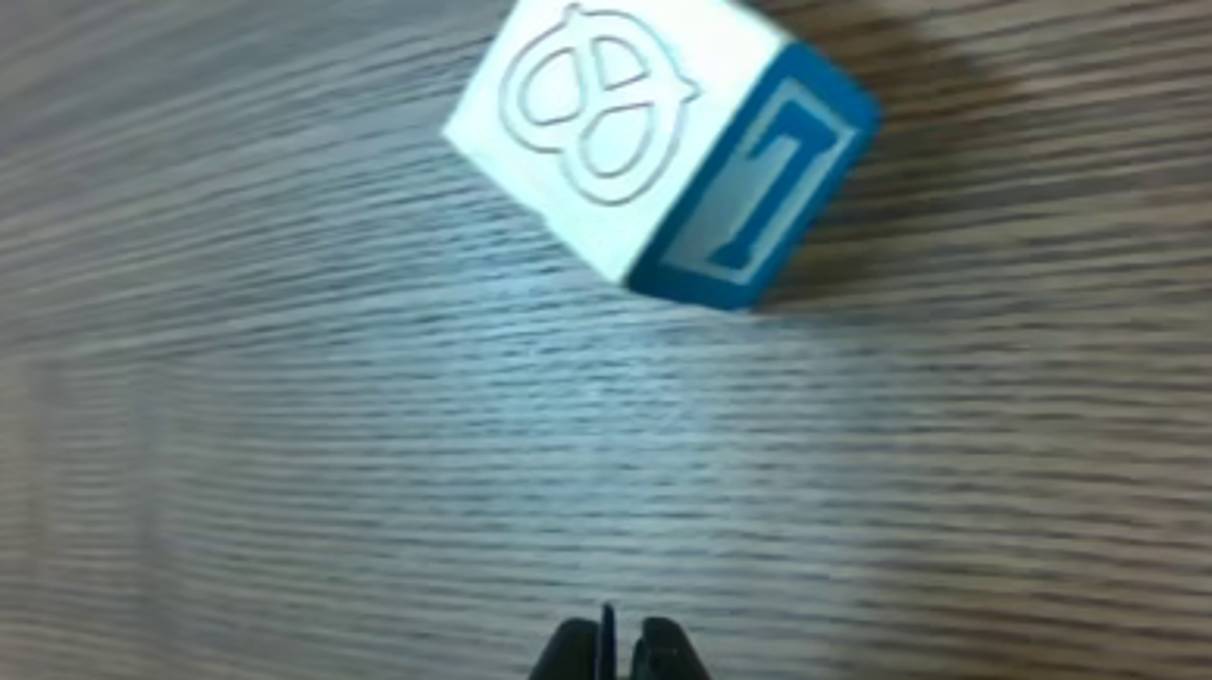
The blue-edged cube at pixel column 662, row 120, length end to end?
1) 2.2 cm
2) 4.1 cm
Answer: 2
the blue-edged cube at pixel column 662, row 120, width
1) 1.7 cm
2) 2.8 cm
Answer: 2
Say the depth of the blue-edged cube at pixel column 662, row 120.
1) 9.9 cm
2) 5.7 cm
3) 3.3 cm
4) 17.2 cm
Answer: 1
